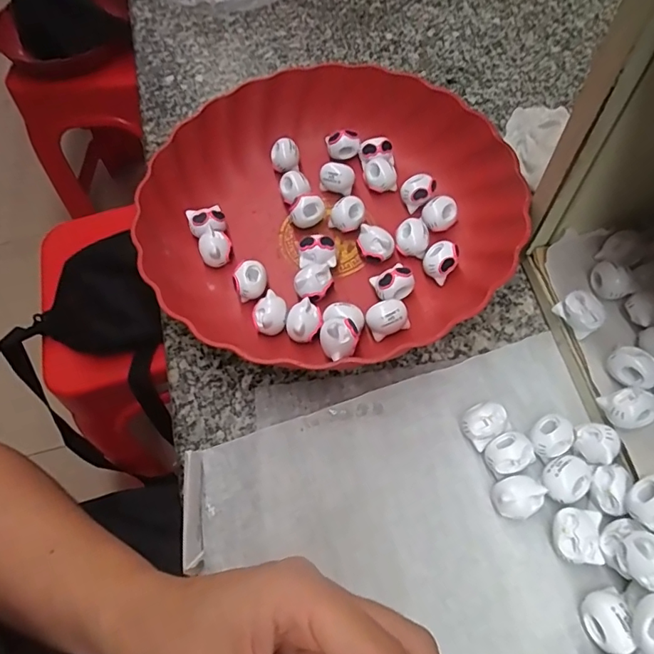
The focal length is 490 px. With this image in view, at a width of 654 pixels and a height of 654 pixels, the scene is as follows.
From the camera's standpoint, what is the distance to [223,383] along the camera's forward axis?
312mm

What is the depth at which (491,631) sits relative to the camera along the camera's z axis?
0.777 ft

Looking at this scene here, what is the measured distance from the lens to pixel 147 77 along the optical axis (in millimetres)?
476

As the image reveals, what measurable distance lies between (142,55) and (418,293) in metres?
0.391

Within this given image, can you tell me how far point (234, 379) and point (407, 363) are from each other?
111 millimetres

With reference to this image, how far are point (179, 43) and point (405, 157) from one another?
29.3cm

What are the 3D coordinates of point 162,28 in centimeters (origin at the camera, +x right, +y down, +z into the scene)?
(-17.5, -31.8, 52.6)

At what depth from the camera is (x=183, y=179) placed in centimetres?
36.1

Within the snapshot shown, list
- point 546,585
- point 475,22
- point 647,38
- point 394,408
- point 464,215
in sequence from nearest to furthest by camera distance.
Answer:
point 647,38
point 546,585
point 394,408
point 464,215
point 475,22

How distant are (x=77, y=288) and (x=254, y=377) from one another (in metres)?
0.411

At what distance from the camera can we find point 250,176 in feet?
1.281

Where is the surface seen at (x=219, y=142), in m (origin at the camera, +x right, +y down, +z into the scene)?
(-0.084, -0.143, 0.381)

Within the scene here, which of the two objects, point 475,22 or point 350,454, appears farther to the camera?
point 475,22

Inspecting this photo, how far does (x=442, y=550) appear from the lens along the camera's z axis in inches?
10.11

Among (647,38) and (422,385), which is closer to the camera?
(647,38)

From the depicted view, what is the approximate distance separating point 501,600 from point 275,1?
1.929ft

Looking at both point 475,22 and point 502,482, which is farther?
point 475,22

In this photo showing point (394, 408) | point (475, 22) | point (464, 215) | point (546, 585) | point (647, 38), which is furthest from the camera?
point (475, 22)

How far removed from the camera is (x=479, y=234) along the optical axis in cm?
34.3

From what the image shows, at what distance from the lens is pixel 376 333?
1.019 feet

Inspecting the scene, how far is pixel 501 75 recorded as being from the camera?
0.454 metres

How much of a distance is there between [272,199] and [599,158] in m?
0.223

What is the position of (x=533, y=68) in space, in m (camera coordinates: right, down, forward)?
(0.192, -0.240, 0.457)
